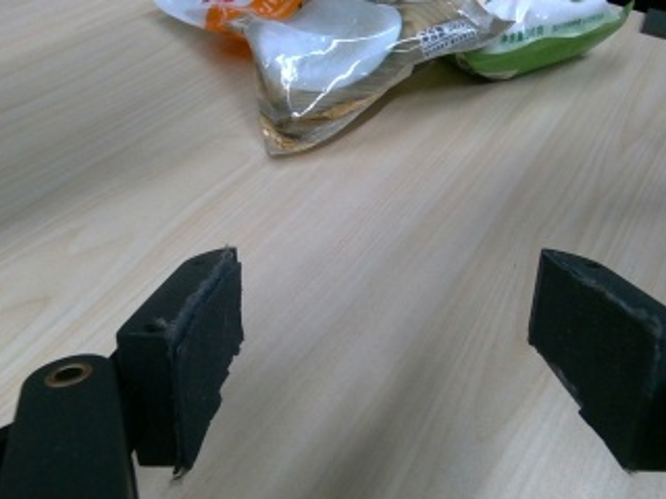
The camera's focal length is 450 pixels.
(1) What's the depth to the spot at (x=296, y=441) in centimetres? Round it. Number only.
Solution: 16
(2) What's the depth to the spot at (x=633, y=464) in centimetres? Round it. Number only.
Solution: 7
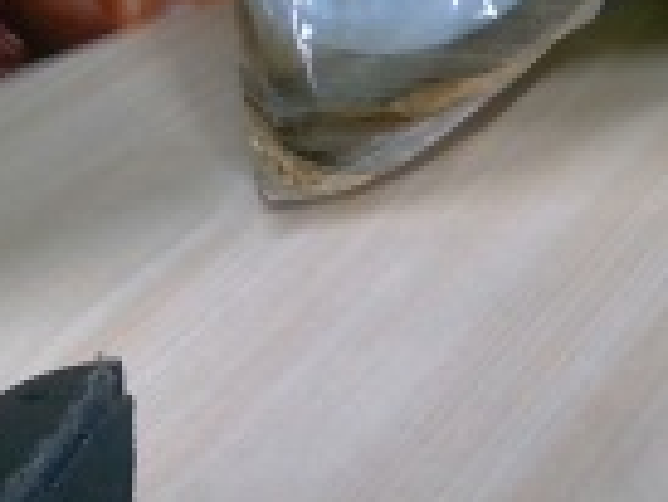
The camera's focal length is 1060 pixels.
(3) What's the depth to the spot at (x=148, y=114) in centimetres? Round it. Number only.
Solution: 27
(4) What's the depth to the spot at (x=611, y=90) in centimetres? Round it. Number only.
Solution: 28
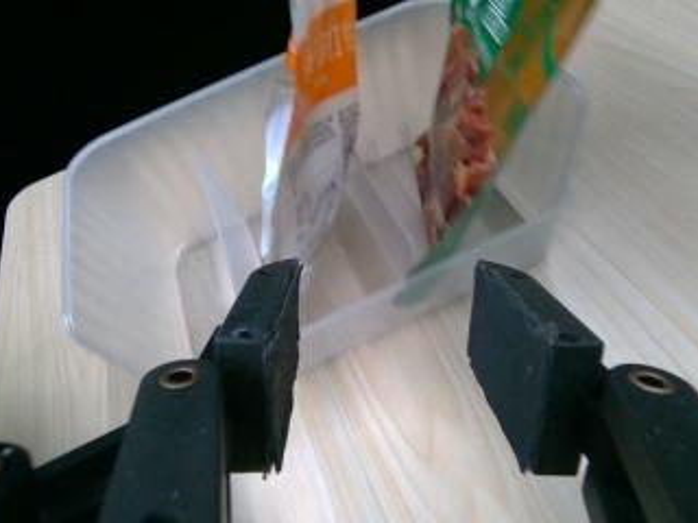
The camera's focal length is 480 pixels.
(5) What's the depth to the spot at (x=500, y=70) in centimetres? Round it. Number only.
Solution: 18
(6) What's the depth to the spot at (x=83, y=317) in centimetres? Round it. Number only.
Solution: 20
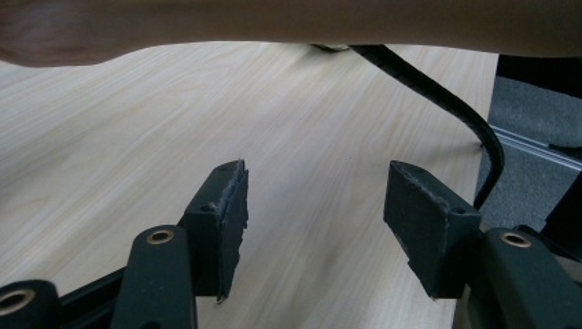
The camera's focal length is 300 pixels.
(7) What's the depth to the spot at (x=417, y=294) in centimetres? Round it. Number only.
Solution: 16
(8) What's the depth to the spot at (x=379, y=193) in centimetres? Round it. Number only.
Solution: 20
